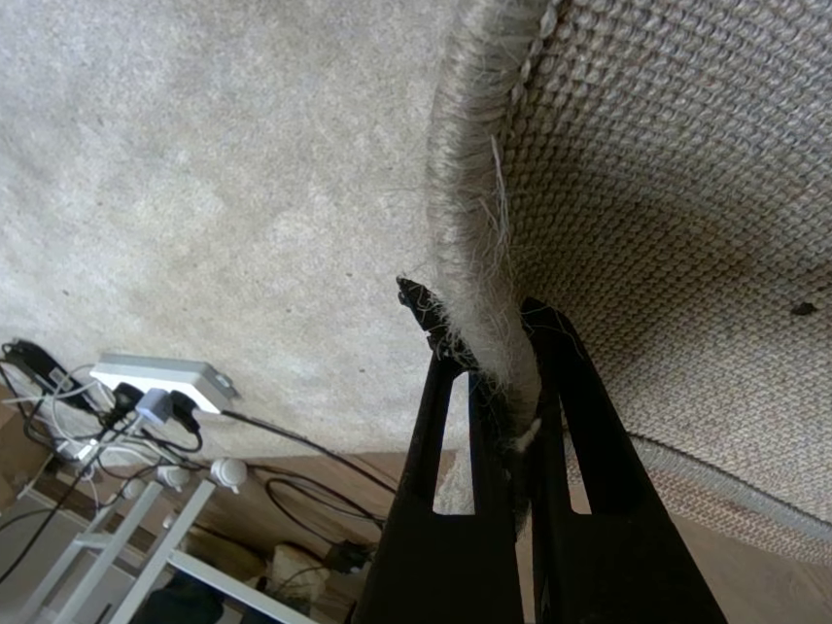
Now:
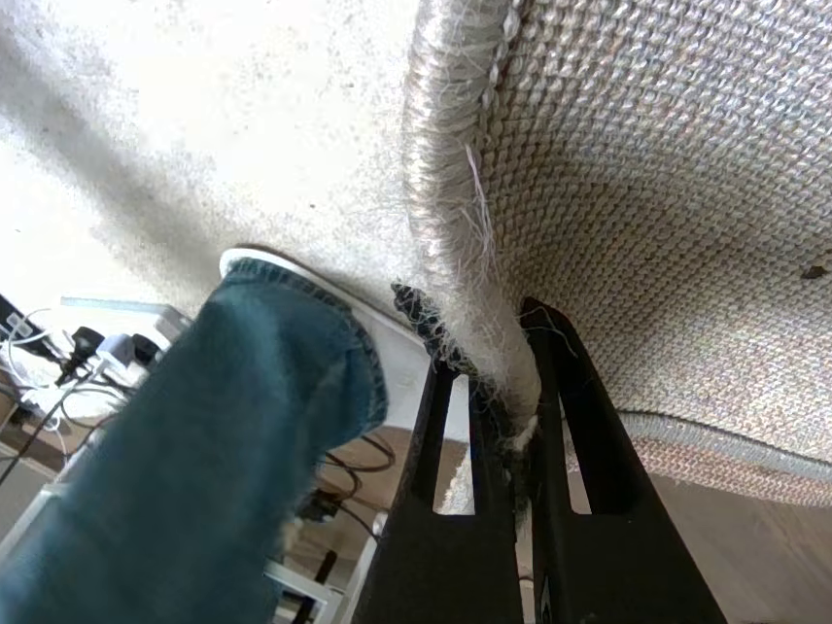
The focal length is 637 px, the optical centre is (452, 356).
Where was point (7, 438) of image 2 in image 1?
[44, 488]
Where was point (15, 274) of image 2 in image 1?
[61, 332]
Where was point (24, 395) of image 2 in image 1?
[60, 445]
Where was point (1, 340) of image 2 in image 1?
[43, 394]
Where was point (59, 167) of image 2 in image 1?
[110, 237]
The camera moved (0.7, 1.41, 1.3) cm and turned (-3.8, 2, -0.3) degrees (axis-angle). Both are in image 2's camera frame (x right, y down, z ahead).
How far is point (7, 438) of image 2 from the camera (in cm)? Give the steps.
In image 1: (44, 488)
Lens distortion: small
With the camera's turn undone = (44, 488) rotated by (3.8, -2, 0.3) degrees = (16, 445)
Disparity in x = 16 - 7 = 9 px, too small to triangulate
Estimated depth ≈ 155.5 cm
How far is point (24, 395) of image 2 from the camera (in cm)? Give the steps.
In image 1: (60, 445)
Lens distortion: small
With the camera's turn undone = (60, 445) rotated by (3.8, -2, 0.3) degrees = (31, 402)
Disparity in x = 31 - 24 = 7 px, too small to triangulate
Estimated depth ≈ 124.6 cm
